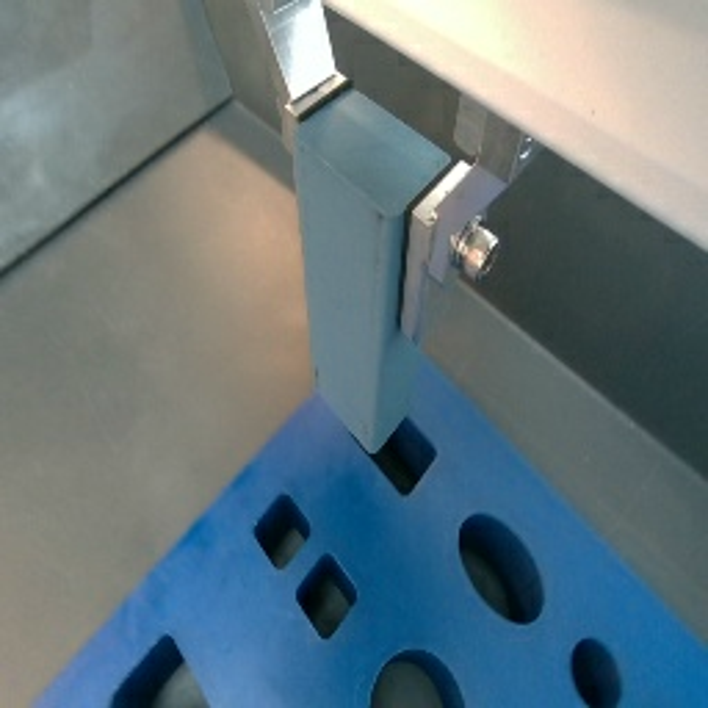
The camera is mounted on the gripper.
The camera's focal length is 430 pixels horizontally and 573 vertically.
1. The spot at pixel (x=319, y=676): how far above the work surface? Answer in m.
~0.049 meters
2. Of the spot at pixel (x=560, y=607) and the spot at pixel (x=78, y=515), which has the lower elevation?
The spot at pixel (x=78, y=515)
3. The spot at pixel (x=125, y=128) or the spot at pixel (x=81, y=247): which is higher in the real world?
The spot at pixel (x=125, y=128)
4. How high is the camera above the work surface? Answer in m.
~0.267 meters
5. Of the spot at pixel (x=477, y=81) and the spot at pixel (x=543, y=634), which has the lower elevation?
The spot at pixel (x=543, y=634)
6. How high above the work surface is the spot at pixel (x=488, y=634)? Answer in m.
~0.049 meters
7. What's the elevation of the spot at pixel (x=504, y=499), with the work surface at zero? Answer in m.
~0.049 meters
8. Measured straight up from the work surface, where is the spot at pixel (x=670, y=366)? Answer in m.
~0.042 meters
